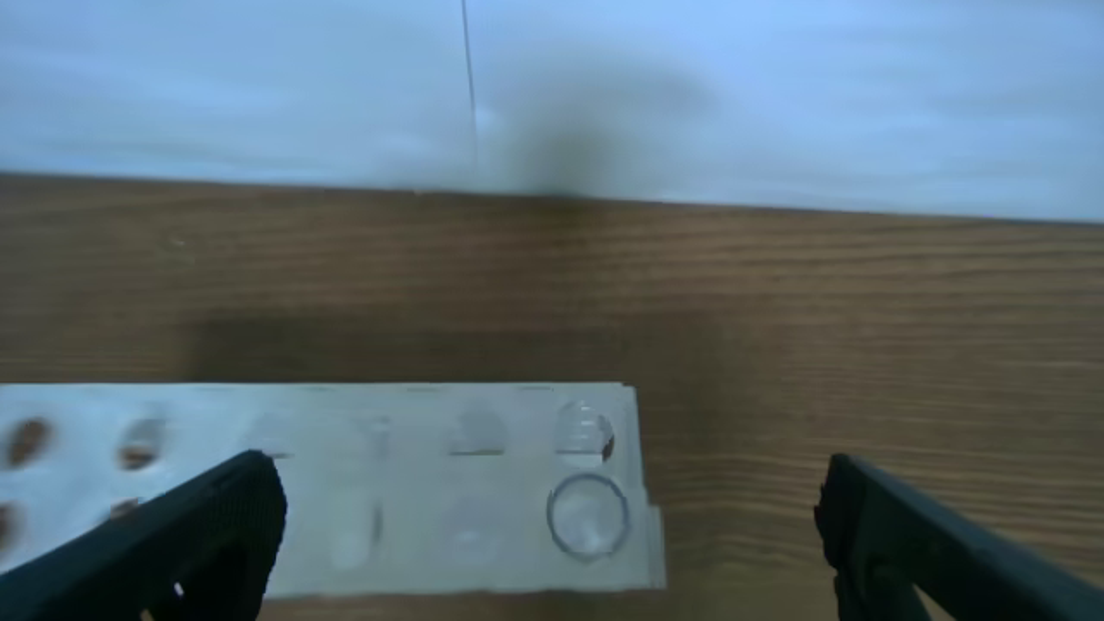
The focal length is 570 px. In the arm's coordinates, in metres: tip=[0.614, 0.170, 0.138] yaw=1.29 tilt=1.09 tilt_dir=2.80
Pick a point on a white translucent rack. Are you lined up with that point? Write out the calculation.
White translucent rack: pixel (466, 483)
Going straight down, the gripper lands at: (544, 526)
Error right in the image ~ -0.023 m
Error up in the image ~ 0.010 m
Image right, in the arm's axes = (cos(yaw), sin(yaw)) = (cos(1.29), sin(1.29)) = (0.277, 0.961)
Image up, in the arm's axes = (-sin(yaw), cos(yaw)) = (-0.961, 0.277)
Move = error right * image right + error up * image up = -0.023 * (0.277, 0.961) + 0.010 * (-0.961, 0.277) = (-0.016, -0.019) m
Target = tip + move = (0.614, 0.170) + (-0.016, -0.019) = (0.598, 0.151) m
Distance to move = sqrt((-0.016)**2 + (-0.019)**2) = 0.025 m
Lined up (within 0.02 m)? 0.025 >= 0.02, so no
